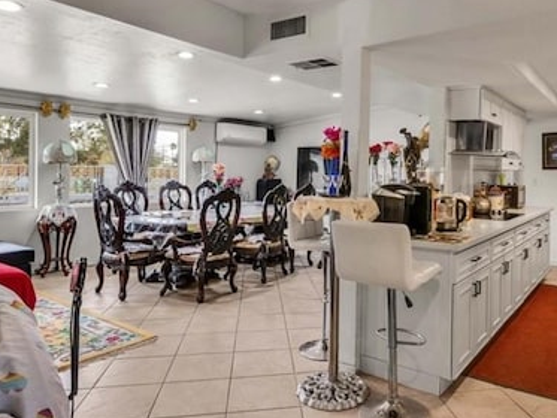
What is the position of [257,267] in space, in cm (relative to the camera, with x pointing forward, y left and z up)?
(540, 21, -69)

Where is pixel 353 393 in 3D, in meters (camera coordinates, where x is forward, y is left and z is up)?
(2.48, -0.44, -1.03)

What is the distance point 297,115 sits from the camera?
7.63m

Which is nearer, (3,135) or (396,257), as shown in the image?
(396,257)

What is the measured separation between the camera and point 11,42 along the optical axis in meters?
3.50

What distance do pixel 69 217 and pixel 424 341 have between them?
4.83 meters

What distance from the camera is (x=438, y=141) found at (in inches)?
161

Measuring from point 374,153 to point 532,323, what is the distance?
2.03 metres

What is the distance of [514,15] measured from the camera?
2.10 m

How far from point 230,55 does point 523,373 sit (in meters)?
2.97

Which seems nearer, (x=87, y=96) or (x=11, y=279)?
(x=11, y=279)

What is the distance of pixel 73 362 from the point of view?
1.83 m

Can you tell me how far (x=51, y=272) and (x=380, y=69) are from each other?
470cm

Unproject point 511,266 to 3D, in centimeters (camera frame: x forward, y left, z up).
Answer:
(328, -187, -46)

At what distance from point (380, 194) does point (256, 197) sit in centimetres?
597

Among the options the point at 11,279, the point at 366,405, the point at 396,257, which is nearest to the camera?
the point at 396,257

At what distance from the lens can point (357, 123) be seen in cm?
274

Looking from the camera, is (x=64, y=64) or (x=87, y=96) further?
(x=87, y=96)

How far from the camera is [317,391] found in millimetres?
2521

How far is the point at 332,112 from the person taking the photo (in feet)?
24.3

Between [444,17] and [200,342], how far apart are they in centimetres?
280

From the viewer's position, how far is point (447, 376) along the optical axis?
7.89 ft

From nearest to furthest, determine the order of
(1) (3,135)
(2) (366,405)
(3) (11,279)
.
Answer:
1. (2) (366,405)
2. (3) (11,279)
3. (1) (3,135)
